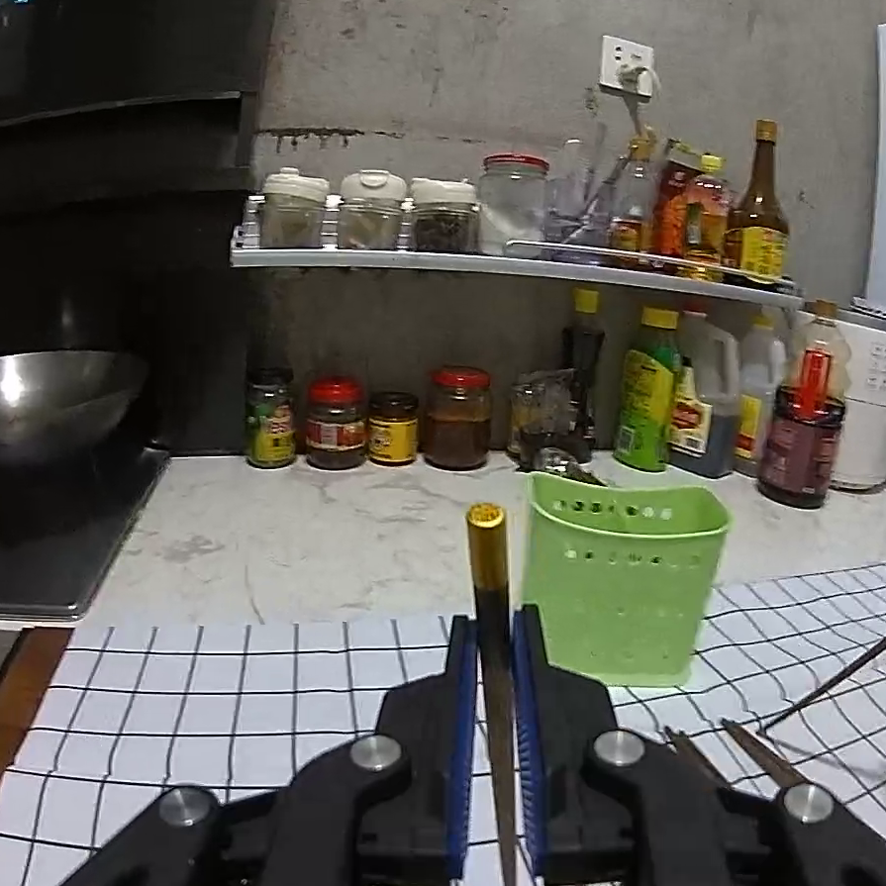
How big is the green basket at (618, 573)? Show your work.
Physical size ≈ 15.0 cm
Edges: (615, 684), (631, 489)
Size in pixels = √((631 − 615)² + (684 − 489)²) = 196 px
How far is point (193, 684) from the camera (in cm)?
38.0
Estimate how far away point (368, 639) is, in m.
0.461
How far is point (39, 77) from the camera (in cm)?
49.2
